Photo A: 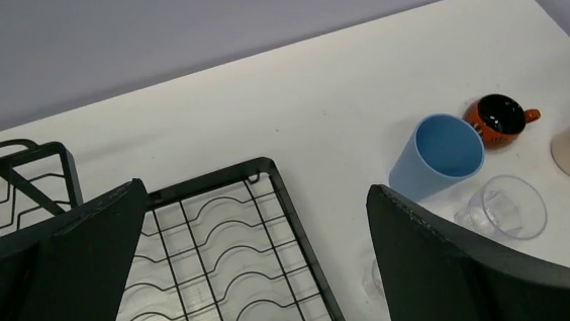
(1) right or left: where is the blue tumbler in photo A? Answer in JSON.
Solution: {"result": "right"}
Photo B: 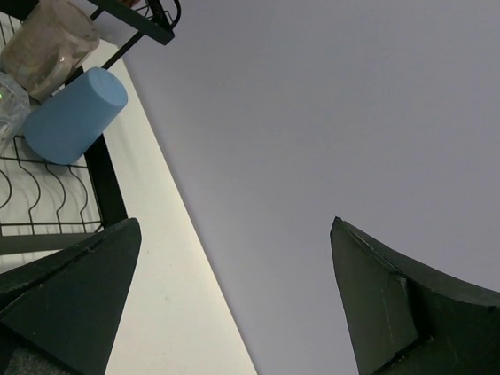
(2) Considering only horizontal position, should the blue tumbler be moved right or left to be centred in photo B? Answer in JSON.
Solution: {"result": "right"}
